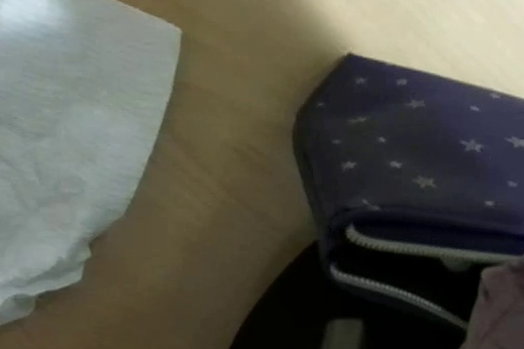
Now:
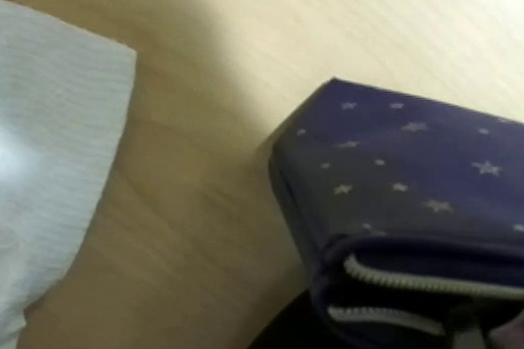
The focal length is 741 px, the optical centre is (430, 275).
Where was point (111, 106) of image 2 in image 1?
[160, 74]
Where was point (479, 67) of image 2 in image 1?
[477, 43]
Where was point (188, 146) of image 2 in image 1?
[224, 108]
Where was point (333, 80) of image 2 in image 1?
[349, 55]
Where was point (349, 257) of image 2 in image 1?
[349, 226]
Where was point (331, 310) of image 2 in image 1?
[333, 268]
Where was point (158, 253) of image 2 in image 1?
[199, 198]
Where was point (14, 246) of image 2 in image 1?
[81, 191]
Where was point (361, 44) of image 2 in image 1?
[375, 22]
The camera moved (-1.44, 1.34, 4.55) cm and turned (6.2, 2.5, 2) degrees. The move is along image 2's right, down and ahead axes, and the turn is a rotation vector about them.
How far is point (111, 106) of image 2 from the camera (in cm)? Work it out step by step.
Match in image 1: (160, 74)
Lens distortion: small
Without the rotation = (160, 74) rotated by (-6.2, -2.5, -2) degrees = (124, 165)
Shift in y = 165 − 106 = 59 px
Pixels from centre = 165 − 275 = -110 px
Depth = (focal length × move down − pixels from centre × move ahead) / shift = (741 × 1.34 − (-110) × 4.55) / 59 = (992.94 − (-500.5)) / 59 = 1493.44 / 59 = 25.3 cm
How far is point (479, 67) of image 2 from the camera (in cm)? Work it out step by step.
Match in image 1: (477, 43)
Lens distortion: small
Without the rotation = (477, 43) rotated by (-6.2, -2.5, -2) degrees = (437, 128)
Shift in y = 128 − 67 = 61 px
Pixels from centre = 128 − 275 = -147 px
Depth = (focal length × move down − pixels from centre × move ahead) / shift = (741 × 1.34 − (-147) × 4.55) / 61 = (992.94 − (-668.85)) / 61 = 1661.79 / 61 = 27.2 cm
